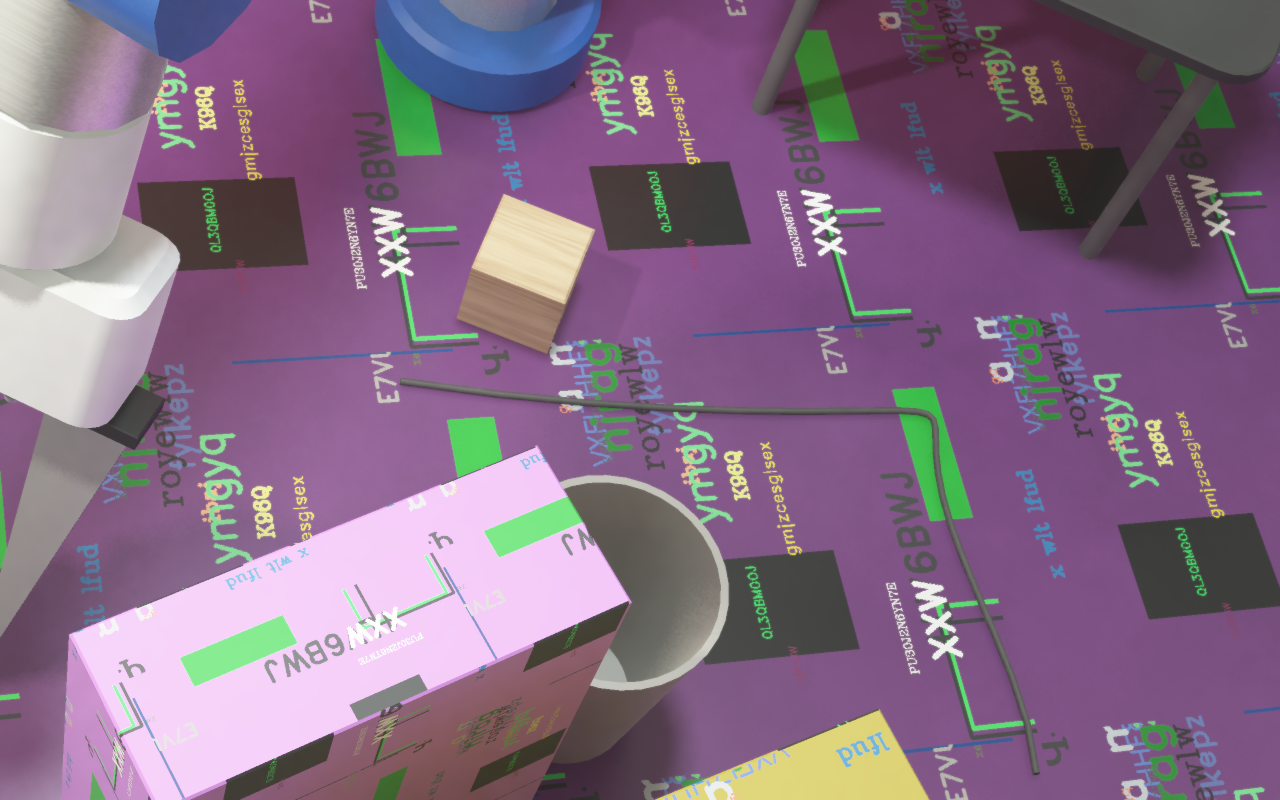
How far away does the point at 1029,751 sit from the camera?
96.6cm

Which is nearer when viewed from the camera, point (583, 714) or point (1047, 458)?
point (583, 714)

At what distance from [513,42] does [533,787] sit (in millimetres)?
363

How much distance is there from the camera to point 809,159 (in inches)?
43.36

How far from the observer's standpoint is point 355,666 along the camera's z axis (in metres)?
0.688

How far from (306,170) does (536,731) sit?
34.5 centimetres

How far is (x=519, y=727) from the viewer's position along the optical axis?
77.0cm

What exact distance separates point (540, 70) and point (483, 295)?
0.397ft

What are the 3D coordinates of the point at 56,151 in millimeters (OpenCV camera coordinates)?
(-160, -68, 650)

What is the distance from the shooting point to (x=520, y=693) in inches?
29.08

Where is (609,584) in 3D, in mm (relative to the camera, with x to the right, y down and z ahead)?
(-9, 56, 721)

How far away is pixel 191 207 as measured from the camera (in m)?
1.012

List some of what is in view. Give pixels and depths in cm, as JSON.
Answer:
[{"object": "block", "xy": [525, 273], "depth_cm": 98.2}]

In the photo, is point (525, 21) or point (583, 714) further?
point (525, 21)

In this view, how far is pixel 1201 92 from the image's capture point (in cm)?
100.2

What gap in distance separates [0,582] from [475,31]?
373 millimetres

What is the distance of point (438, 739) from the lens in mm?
734

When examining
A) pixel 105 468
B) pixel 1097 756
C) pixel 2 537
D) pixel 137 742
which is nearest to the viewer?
pixel 137 742
